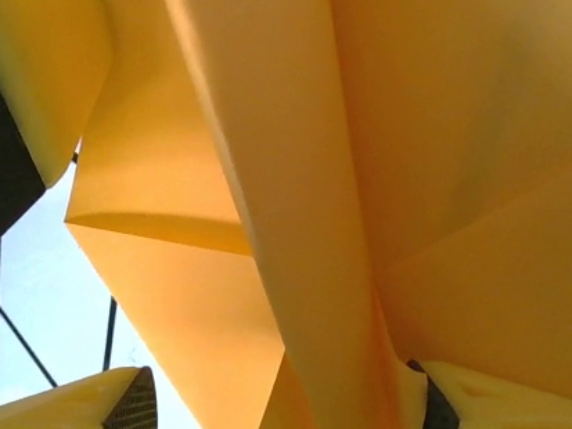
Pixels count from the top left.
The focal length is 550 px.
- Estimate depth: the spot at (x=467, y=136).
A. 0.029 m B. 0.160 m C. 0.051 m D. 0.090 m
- D. 0.090 m
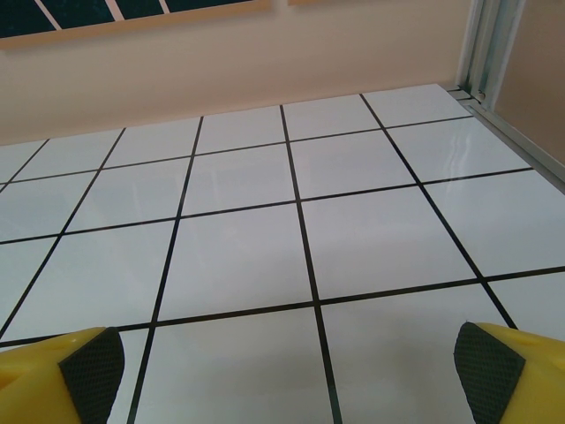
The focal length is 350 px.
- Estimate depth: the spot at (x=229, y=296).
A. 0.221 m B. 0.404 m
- A. 0.221 m
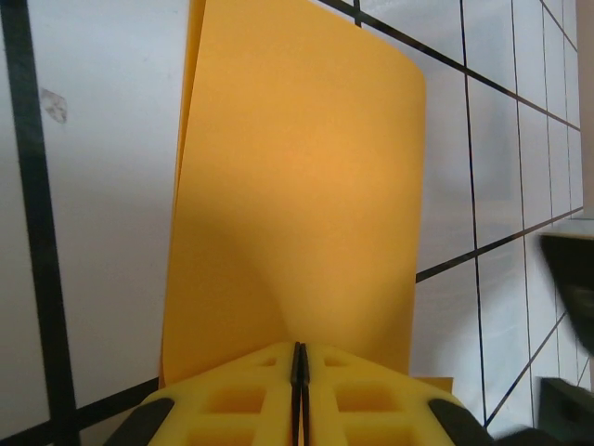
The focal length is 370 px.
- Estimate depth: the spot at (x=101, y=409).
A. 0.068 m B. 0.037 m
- A. 0.068 m
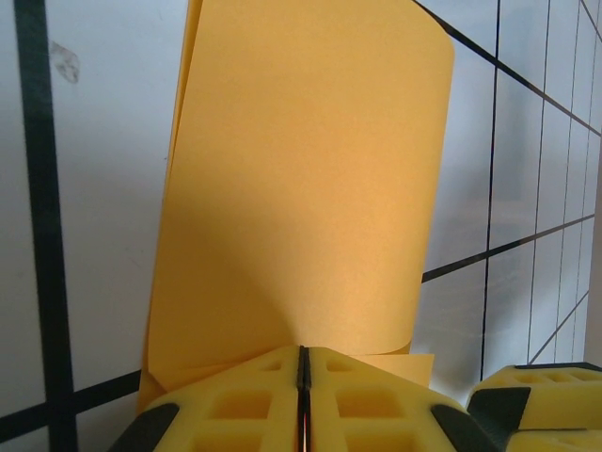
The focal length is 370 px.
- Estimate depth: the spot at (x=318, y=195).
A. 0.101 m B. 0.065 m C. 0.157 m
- A. 0.101 m
